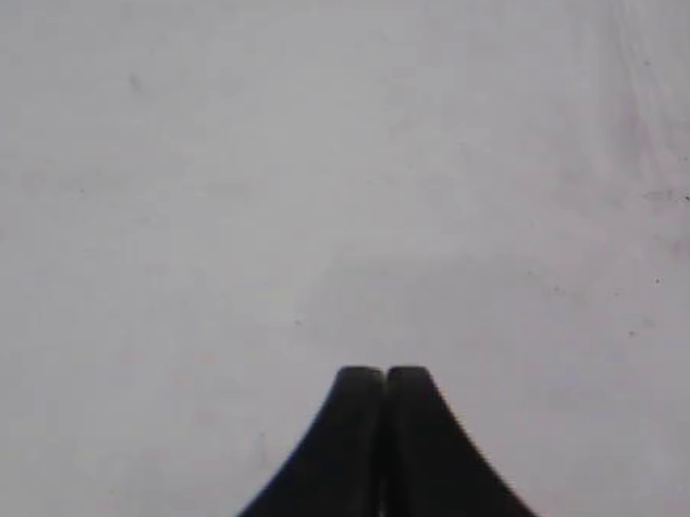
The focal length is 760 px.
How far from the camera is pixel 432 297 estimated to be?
0.24 metres

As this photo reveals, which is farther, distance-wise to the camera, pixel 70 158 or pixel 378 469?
pixel 70 158

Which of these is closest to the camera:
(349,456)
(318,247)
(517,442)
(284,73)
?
(349,456)

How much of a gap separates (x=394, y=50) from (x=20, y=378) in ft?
0.64

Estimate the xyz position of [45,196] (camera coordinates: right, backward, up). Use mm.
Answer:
(-107, -278, 22)

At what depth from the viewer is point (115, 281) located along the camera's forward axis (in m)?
0.25

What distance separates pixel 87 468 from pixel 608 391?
14.7 cm

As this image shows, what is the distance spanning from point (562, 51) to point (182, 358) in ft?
0.68

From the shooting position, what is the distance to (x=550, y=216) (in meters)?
0.26

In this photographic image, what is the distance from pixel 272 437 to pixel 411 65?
6.85 inches

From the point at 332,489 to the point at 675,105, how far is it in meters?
0.27

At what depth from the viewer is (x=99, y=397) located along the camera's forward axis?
0.23 m

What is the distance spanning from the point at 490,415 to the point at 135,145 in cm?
16.7

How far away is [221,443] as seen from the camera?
0.710 feet

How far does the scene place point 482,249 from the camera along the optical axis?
0.26 m

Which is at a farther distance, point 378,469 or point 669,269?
point 669,269

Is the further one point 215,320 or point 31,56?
point 31,56

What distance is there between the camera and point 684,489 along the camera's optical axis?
20.3 centimetres

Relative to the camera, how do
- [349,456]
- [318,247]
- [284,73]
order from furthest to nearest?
1. [284,73]
2. [318,247]
3. [349,456]

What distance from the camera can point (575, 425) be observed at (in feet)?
0.71

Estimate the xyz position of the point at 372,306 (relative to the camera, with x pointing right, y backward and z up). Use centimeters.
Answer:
(0.9, -24.3, -1.5)

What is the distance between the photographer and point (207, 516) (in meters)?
0.20

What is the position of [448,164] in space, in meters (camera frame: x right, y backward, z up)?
(0.039, -0.282, 0.035)
